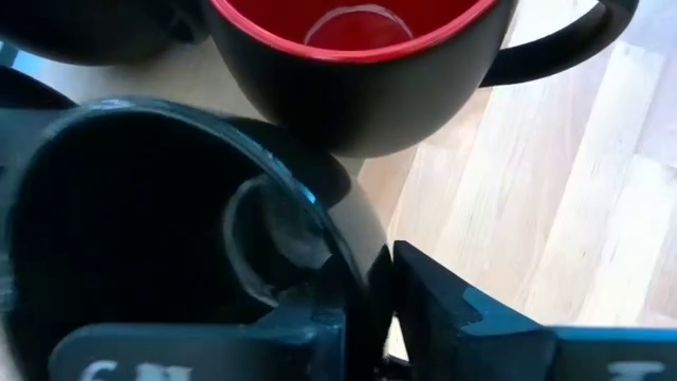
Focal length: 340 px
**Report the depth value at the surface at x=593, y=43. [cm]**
Estimated at 10.3cm.

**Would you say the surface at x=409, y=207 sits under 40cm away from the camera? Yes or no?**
yes

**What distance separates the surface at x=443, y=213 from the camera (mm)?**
322mm.

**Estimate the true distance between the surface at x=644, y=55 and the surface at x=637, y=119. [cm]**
That's roughly 6.2cm.

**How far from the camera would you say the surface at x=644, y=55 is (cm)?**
32.3cm from the camera.

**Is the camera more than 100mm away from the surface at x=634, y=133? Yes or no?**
yes

